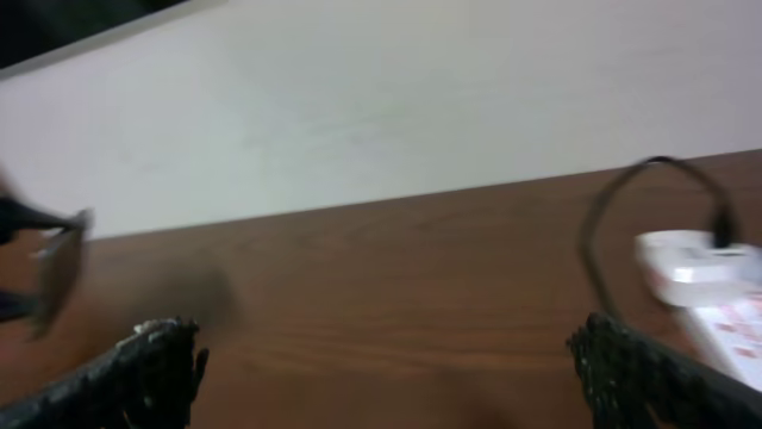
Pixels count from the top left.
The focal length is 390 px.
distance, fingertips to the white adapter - 31.2 centimeters
